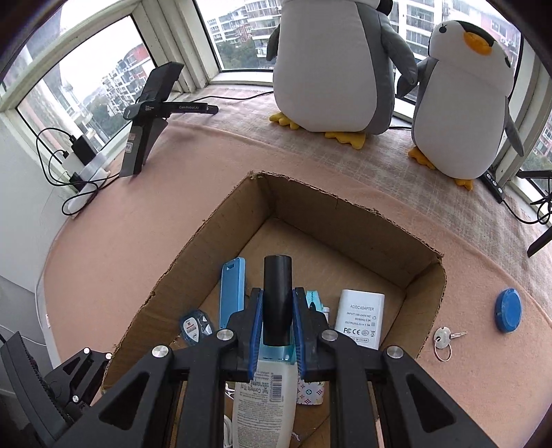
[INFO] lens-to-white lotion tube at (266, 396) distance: 12 cm
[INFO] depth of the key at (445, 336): 14 cm
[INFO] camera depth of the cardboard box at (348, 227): 16 cm
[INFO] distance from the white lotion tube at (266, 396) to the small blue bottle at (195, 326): 9 cm
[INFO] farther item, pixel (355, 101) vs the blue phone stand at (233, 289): Pixel (355, 101)
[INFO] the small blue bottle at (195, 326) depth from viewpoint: 17 cm
